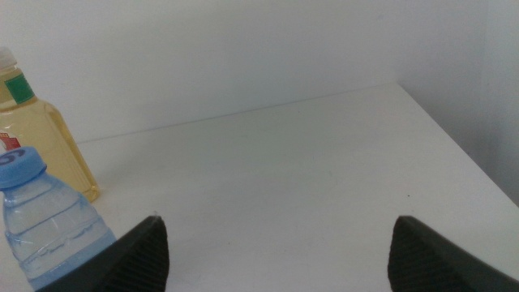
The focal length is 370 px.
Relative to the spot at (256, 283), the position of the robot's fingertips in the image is higher.
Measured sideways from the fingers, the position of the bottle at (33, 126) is 26.1 cm to the left.
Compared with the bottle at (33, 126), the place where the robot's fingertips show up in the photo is lower.
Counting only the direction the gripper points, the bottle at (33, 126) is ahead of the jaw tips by 29.2 cm.
